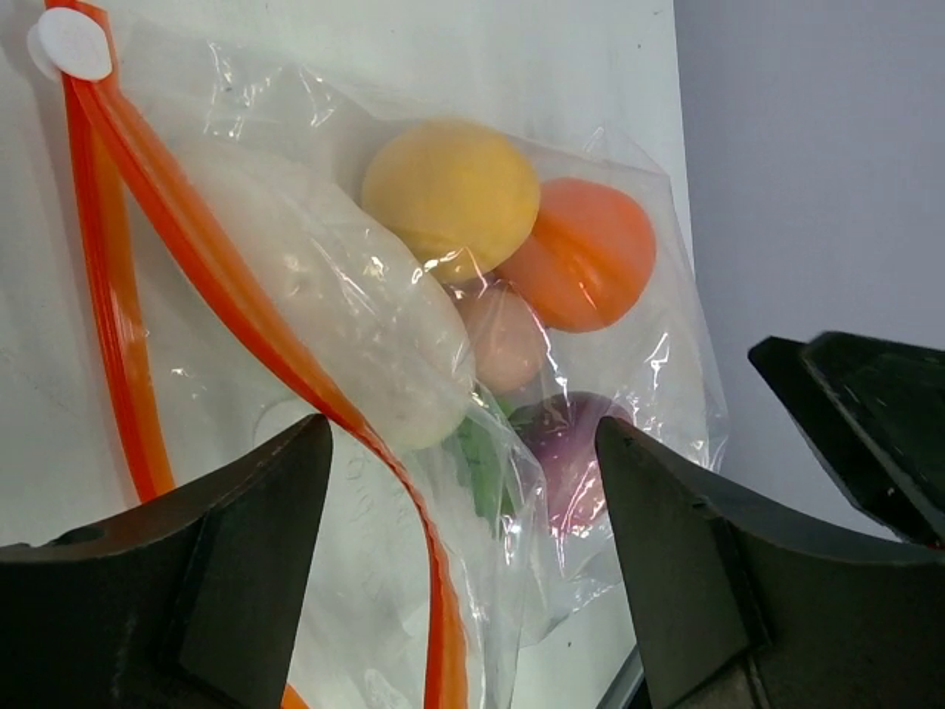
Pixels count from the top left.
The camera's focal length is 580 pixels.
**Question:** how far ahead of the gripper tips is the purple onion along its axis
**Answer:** About 0.072 m

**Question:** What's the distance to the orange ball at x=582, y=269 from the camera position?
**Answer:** About 0.253 m

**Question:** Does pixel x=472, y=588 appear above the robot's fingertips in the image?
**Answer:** No

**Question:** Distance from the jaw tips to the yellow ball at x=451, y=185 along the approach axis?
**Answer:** About 0.097 m

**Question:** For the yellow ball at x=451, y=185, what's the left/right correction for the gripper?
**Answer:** 0.007 m to the left

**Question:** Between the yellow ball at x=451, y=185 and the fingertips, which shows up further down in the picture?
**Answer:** The fingertips

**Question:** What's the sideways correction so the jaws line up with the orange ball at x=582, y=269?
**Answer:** 0.048 m to the right

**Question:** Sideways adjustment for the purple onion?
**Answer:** 0.040 m to the right

